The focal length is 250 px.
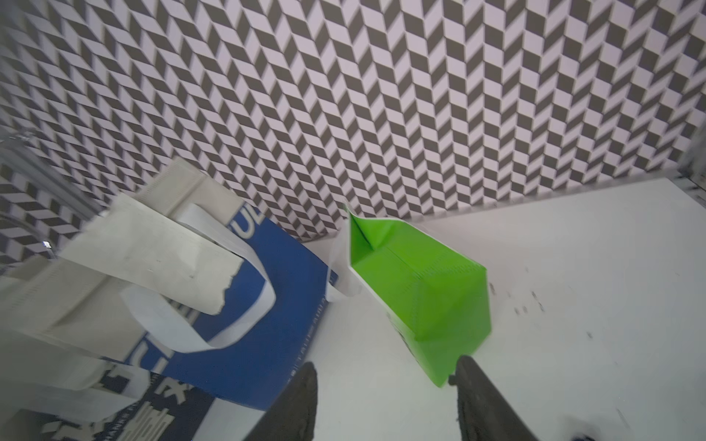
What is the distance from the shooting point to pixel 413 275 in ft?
0.903

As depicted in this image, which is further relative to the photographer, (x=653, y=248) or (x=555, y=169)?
(x=555, y=169)

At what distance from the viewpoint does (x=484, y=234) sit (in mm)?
446

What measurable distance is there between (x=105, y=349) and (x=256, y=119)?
0.331 meters

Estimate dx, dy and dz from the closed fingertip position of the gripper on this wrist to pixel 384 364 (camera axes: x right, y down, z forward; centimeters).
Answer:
(1.9, 11.9, 23.4)

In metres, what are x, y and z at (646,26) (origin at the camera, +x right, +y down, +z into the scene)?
(0.335, -0.227, 0.295)

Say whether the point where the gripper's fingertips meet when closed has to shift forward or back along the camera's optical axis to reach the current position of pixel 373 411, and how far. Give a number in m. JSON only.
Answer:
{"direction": "forward", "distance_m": 0.201}

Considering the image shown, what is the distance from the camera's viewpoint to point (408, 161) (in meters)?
0.433

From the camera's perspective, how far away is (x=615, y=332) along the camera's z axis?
0.287 m

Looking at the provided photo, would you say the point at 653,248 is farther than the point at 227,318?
Yes

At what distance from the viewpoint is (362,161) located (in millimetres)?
441

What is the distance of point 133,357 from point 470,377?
0.302 metres

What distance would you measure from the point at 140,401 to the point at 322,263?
0.288m

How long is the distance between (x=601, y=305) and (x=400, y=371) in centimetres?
26.4

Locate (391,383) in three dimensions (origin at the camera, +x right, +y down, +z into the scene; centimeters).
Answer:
(3.1, 18.3, 31.1)

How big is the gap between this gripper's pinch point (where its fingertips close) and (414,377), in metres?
0.254

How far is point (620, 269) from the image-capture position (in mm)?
334

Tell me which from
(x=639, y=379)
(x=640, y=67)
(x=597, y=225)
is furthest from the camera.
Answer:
(x=597, y=225)

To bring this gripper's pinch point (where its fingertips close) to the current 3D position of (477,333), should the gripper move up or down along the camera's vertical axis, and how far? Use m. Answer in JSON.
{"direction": "down", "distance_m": 0.066}

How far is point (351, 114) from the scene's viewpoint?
1.280ft

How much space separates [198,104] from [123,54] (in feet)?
0.336

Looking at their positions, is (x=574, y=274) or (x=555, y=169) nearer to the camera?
(x=574, y=274)

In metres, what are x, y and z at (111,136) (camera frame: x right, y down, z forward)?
(-0.466, -0.155, 0.450)

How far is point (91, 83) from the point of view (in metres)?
0.390

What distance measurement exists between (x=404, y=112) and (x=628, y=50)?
28.4cm

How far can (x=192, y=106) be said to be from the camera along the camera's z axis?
401 millimetres

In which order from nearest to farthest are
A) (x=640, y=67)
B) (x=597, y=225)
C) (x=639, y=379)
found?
1. (x=639, y=379)
2. (x=640, y=67)
3. (x=597, y=225)
